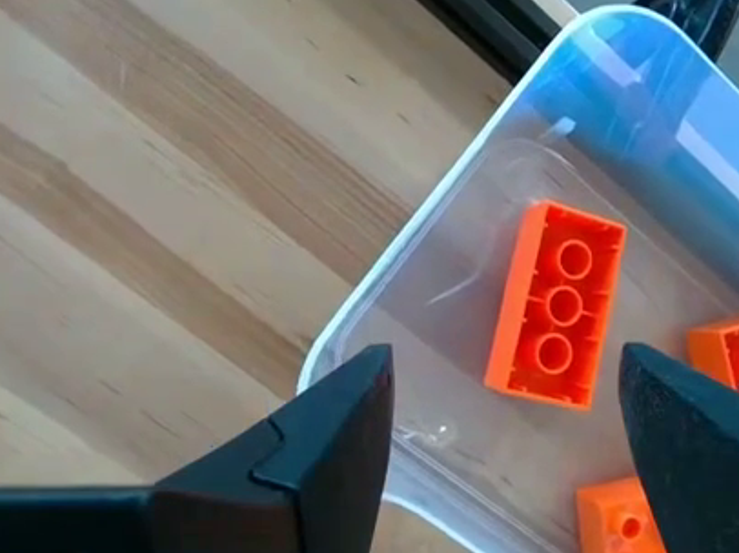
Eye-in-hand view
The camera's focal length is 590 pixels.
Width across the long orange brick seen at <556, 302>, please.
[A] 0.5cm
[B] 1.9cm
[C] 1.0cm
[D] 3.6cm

D

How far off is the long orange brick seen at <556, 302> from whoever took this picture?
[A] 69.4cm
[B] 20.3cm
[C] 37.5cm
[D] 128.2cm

B

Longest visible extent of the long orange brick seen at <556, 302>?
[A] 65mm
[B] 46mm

A

